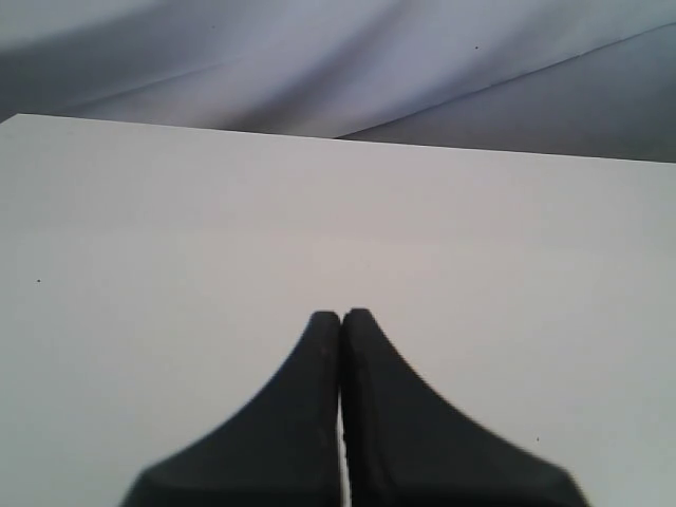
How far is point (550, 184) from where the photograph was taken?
0.604 metres

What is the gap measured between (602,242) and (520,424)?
25.4 centimetres

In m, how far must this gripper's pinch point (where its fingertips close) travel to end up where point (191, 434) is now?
0.225

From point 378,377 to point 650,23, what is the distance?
3.199 ft

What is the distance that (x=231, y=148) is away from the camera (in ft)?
2.131

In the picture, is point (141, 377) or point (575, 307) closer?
point (141, 377)

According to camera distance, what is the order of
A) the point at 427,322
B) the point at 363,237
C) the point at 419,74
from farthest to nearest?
the point at 419,74, the point at 363,237, the point at 427,322

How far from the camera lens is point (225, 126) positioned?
0.936m

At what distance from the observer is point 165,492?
0.051 metres

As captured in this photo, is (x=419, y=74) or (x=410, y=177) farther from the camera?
(x=419, y=74)

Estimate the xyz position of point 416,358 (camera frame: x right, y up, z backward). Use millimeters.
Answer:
(57, -91, -367)

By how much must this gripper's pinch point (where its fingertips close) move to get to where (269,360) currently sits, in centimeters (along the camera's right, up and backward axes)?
(-4.7, -5.8, -23.9)

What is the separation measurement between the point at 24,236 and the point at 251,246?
0.663 feet

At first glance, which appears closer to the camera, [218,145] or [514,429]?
[514,429]

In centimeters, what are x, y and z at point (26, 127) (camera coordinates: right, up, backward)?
(-39.5, 13.1, -67.1)

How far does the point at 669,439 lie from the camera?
320 millimetres

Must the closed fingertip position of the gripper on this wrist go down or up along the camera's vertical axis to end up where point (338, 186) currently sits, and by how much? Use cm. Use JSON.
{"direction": "up", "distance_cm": 8.1}

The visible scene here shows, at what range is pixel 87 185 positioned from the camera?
0.553 m

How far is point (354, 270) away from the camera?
448mm

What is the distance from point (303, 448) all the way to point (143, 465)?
0.270m

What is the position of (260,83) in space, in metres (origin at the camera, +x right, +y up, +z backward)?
(-0.130, 0.250, -0.892)

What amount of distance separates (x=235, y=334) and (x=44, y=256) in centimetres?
19.4

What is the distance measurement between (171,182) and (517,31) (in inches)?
24.04

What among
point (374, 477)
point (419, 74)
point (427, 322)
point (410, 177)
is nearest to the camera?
point (374, 477)

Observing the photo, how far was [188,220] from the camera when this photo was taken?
50.5 centimetres

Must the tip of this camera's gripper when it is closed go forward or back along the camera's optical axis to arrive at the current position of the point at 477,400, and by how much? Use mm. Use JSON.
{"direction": "forward", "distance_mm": 219}

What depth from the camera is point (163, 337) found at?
0.372 metres
